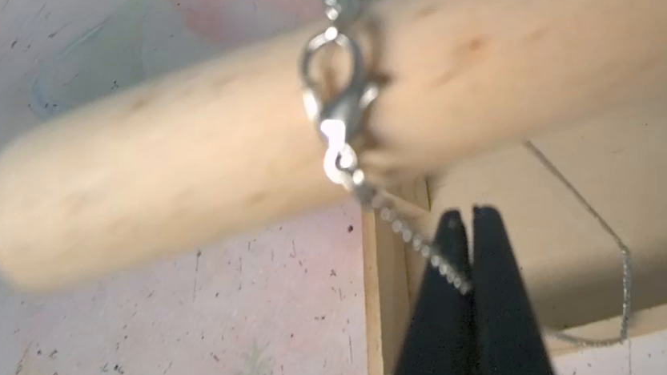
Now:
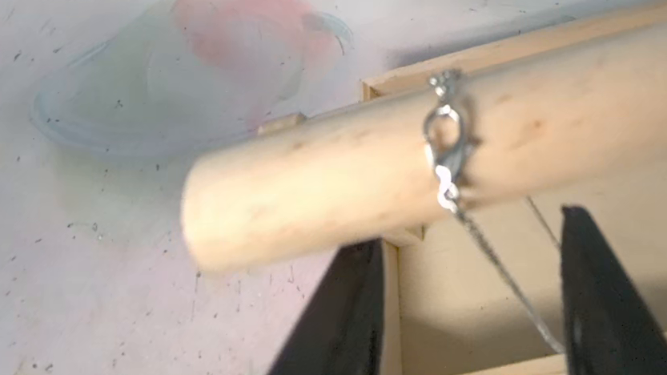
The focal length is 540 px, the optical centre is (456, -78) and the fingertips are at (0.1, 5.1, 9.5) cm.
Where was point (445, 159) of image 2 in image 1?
[334, 109]
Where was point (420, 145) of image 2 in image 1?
[298, 91]
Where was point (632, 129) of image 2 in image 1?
[623, 40]
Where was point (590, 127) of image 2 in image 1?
[557, 42]
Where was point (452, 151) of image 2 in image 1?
[342, 97]
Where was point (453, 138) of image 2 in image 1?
[346, 76]
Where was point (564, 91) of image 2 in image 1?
out of view
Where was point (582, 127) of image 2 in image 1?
[544, 43]
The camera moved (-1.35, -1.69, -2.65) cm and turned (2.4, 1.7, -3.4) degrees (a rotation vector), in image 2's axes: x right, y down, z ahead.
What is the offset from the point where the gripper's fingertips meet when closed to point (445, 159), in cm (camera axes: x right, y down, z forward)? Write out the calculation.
In image 1: (334, 109)
Lens distortion: small
Corrected for the turn = (334, 109) rotated by (-2.4, -1.7, 3.4) degrees = (303, 128)
Disparity in x = 303 - 445 = -142 px
Pixels from centre = 303 - 456 = -153 px
Depth = (focal length · move right - pixels from centre · move ahead) / disparity = (540 · (-1.35) - (-153) · (-2.65)) / (-142) = (-729 - 405.45) / (-142) = -1134.45 / (-142) = 8.0 cm
Right of the camera ≈ -0.2 cm
Down from the camera ≈ 3.3 cm
From the fingertips = (right, down, depth) - fingertips = (-0.2, 3.3, 8.0) - (0.1, 5.1, 9.5) = (-0.3, -1.8, -1.5) cm
If I closed now, would that point be between the fingertips? no
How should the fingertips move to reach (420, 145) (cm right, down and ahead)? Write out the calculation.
In image 1: (298, 91)
Lens distortion: small
Corrected for the turn = (298, 91) rotated by (-2.4, -1.7, 3.4) degrees = (267, 107)
Disparity in x = 267 - 420 = -153 px
Pixels from centre = 267 - 456 = -189 px
Depth = (focal length · move right - pixels from centre · move ahead) / disparity = (540 · (-1.35) - (-189) · (-2.65)) / (-153) = (-729 - 500.85) / (-153) = -1229.85 / (-153) = 8.0 cm
Right of the camera ≈ -0.5 cm
Down from the camera ≈ 3.1 cm
From the fingertips = (right, down, depth) - fingertips = (-0.5, 3.1, 8.0) - (0.1, 5.1, 9.5) = (-0.6, -2.0, -1.5) cm
If I closed now, would that point be between the fingertips? no
